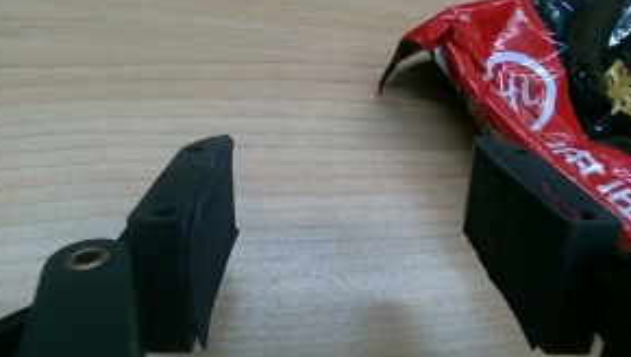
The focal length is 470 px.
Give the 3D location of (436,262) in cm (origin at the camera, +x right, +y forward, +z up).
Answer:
(3.3, 13.0, -2.2)

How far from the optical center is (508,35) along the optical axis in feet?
0.485

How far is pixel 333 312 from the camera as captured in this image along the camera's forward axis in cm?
11.7

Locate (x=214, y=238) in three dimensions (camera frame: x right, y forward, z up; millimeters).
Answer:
(-18, 83, -10)

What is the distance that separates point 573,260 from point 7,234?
0.120 metres

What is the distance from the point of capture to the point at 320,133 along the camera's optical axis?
148mm

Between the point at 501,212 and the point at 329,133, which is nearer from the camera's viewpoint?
the point at 501,212

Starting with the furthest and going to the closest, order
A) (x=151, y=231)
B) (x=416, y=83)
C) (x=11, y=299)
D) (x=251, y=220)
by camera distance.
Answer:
(x=416, y=83) → (x=251, y=220) → (x=11, y=299) → (x=151, y=231)

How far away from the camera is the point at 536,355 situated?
0.120 metres

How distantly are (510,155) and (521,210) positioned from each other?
0.046 feet

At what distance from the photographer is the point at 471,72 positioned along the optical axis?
0.134 m

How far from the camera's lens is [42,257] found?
11.1 centimetres

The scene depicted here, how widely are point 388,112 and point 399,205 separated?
0.037 m

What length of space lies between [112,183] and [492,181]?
0.310 feet

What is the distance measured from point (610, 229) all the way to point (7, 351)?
0.086m

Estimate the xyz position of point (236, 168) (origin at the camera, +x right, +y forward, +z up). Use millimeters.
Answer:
(-23, 135, 3)

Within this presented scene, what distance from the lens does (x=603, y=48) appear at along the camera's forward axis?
0.163m

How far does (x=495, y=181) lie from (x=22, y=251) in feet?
0.349

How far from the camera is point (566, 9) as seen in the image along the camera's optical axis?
16.0 cm

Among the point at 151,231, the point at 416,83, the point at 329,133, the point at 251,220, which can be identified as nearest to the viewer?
the point at 151,231

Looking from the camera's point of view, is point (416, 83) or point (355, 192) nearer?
point (355, 192)

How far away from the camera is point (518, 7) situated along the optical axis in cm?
15.1

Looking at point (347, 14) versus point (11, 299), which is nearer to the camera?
point (11, 299)
